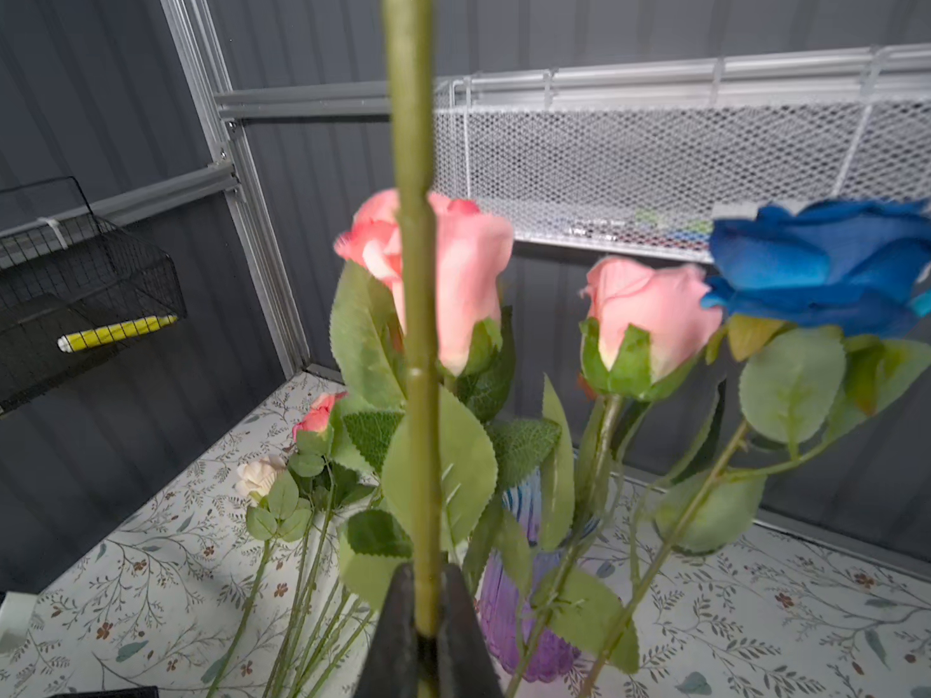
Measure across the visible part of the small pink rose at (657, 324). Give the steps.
True size ≈ 4.5 cm
Edges: (638, 262), (672, 370)
Apparent size = sqrt((672 - 638)^2 + (370 - 262)^2) = 113 px
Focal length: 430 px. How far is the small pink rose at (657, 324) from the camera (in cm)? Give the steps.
Depth = focal length * true size / apparent size = 430 * 4.5 / 113 = 17.1 cm
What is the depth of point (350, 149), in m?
0.609
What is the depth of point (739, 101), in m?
0.350
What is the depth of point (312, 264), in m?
0.780
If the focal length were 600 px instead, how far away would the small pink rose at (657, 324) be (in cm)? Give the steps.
Depth = focal length * true size / apparent size = 600 * 4.5 / 113 = 23.9 cm
